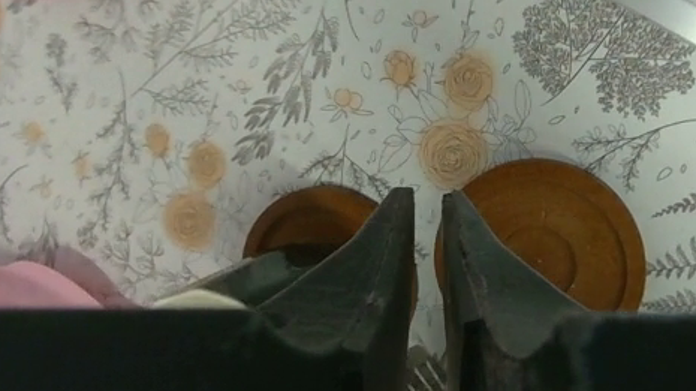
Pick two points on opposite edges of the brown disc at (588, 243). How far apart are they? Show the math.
True size ≈ 9.4 cm
Endpoints: (500, 167), (643, 290)
Size in pixels = √((643 − 500)² + (290 − 167)²) = 189 px
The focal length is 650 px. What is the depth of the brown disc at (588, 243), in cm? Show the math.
Depth = focal length × true size / size in pixels = 650 × 9.4 / 189 = 32.3 cm
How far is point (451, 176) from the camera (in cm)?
35.5
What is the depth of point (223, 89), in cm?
39.4
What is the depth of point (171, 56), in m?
0.40
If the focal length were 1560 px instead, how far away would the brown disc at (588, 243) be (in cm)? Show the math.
Depth = focal length × true size / size in pixels = 1560 × 9.4 / 189 = 77.6 cm
